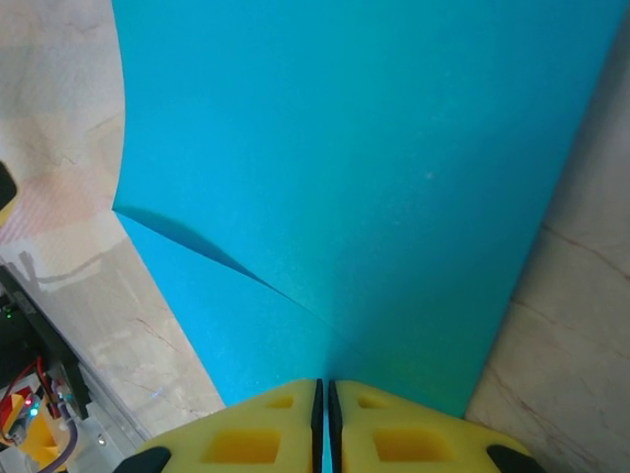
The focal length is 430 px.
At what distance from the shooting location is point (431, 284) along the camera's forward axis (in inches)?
2.54

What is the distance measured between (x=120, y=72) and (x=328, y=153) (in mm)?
74

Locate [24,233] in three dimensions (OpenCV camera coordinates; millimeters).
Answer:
(-197, -2, 293)

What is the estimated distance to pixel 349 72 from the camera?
0.205ft

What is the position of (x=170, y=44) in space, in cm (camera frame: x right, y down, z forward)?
(-3.0, -4.0, 9.1)

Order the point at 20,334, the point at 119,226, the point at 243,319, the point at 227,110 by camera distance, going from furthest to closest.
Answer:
the point at 20,334 → the point at 119,226 → the point at 243,319 → the point at 227,110

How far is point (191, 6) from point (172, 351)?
12.2 centimetres

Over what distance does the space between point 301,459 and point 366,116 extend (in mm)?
50

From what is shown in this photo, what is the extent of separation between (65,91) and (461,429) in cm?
15.5

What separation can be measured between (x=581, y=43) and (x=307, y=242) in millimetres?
52

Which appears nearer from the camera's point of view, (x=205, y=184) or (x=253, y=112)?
(x=253, y=112)

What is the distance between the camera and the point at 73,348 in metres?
0.317

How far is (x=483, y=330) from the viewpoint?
61 mm

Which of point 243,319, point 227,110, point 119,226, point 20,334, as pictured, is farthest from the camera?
point 20,334

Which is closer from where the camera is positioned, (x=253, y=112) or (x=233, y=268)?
(x=253, y=112)

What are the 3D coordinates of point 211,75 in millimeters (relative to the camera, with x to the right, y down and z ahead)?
(-20, -32, 85)

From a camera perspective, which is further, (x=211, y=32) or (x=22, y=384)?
(x=22, y=384)

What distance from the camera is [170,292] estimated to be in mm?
140

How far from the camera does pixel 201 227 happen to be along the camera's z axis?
4.28 inches

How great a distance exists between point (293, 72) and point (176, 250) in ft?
0.237

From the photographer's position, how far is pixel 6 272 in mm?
431

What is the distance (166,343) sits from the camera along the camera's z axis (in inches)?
6.43

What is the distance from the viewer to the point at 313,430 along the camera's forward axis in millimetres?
73
